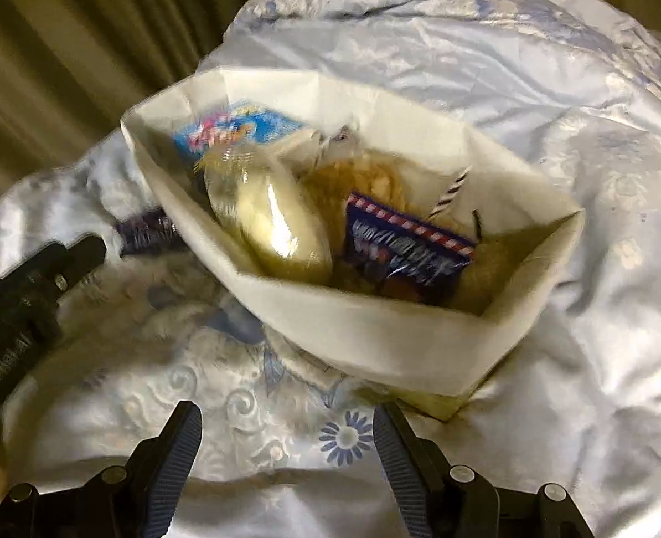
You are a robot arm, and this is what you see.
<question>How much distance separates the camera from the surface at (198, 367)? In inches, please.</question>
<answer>6.5 inches or so.</answer>
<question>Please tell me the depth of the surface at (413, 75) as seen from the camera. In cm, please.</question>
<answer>Depth: 35.7 centimeters.</answer>
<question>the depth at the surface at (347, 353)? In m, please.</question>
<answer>Approximately 0.129 meters.</answer>
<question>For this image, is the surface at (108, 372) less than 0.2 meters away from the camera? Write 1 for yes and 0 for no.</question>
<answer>1</answer>
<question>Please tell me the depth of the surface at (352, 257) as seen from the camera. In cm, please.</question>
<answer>I'd say 17.1 centimeters.</answer>
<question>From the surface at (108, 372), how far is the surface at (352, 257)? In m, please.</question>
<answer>Roughly 0.141 meters.</answer>
